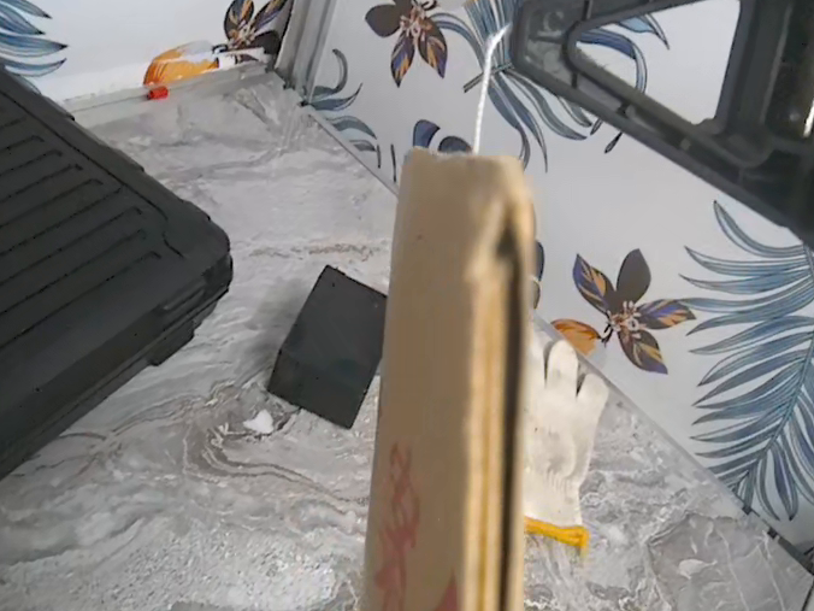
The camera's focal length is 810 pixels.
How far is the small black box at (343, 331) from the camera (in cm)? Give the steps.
Actual span: about 11.0 cm
Edge pixels: (306, 409), (365, 285)
Span in the image = sqrt((365 - 306)^2 + (409 - 285)^2) = 137 px
Distance from the camera = focal length * actual span / span in the image = 810 * 11.0 / 137 = 65.0 cm
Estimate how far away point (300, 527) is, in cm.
53.8
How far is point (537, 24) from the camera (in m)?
0.204
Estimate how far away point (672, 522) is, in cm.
68.7
